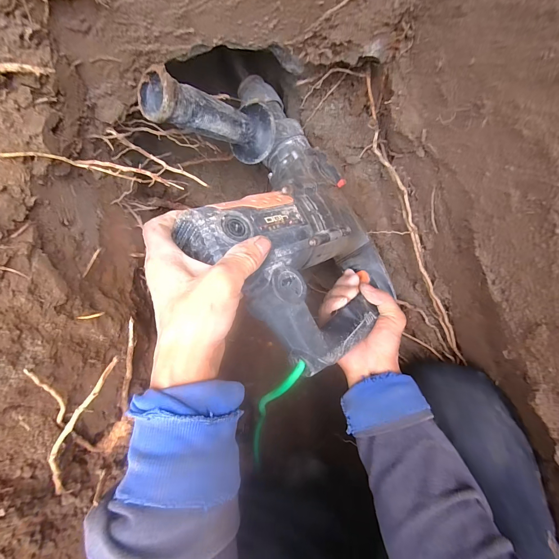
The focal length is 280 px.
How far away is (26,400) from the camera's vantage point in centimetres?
18.8

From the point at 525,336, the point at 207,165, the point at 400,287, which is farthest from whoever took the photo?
the point at 207,165

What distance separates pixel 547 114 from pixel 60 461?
0.407m

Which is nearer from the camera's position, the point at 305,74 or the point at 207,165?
the point at 305,74

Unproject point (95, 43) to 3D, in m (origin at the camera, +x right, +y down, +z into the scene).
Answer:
(-0.130, -0.167, 0.194)

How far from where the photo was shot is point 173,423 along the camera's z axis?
15.9cm

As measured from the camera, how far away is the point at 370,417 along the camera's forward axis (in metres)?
0.279

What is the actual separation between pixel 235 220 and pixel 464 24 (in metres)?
0.216

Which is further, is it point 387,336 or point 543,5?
point 387,336

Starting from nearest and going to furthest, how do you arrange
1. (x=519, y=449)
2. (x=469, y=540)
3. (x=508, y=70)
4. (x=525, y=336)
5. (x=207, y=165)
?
1. (x=508, y=70)
2. (x=469, y=540)
3. (x=525, y=336)
4. (x=519, y=449)
5. (x=207, y=165)

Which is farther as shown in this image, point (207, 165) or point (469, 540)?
point (207, 165)

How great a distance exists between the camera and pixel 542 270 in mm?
208

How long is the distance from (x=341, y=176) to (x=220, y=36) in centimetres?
17.9

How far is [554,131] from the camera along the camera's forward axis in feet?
0.550

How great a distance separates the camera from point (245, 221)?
232 mm

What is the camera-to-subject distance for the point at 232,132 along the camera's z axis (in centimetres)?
28.2

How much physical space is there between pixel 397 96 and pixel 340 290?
20.5 cm

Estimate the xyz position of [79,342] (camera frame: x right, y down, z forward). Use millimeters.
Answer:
(-159, 50, 218)

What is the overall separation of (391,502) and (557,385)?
0.565 feet

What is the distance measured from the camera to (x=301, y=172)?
0.339 meters

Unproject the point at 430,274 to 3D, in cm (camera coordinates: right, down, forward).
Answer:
(19.4, -0.7, 35.3)

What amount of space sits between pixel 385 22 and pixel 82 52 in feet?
0.809

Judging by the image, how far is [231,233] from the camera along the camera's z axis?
22.0cm
